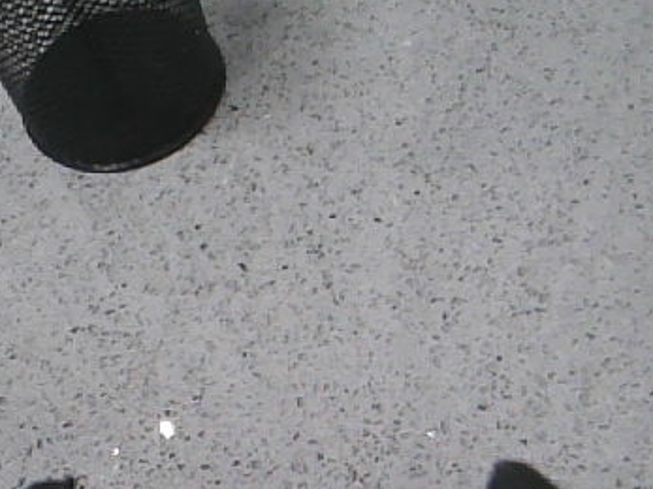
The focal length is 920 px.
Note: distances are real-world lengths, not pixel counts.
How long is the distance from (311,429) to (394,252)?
0.068 m

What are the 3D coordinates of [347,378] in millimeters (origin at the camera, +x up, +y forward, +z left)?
(-43, 291, -7)

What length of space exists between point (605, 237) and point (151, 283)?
0.152 m

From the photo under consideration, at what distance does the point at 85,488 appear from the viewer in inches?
11.03

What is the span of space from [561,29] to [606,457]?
167 mm

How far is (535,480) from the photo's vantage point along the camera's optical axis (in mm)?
108

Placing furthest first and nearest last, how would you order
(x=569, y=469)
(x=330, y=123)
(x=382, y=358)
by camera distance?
(x=330, y=123), (x=382, y=358), (x=569, y=469)

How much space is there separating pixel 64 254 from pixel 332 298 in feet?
0.325

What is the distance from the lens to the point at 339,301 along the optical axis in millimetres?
305

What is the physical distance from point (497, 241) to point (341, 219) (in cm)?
5.4

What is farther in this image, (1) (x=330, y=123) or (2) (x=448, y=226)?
(1) (x=330, y=123)

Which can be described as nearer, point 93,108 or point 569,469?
point 569,469

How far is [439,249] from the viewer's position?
0.312m

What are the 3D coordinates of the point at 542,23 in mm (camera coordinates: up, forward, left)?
(83, 359, -81)

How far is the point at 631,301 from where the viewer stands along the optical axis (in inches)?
11.56

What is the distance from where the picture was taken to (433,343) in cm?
29.4

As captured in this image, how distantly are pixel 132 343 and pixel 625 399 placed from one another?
0.514 ft

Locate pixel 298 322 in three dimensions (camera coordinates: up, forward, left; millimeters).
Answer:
(-26, 303, 9)

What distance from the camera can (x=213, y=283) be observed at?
0.314 m

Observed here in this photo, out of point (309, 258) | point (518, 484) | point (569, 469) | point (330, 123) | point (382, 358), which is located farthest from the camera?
point (330, 123)

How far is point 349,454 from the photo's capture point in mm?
278

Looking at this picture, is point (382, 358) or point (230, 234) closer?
point (382, 358)

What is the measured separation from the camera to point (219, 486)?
276 mm
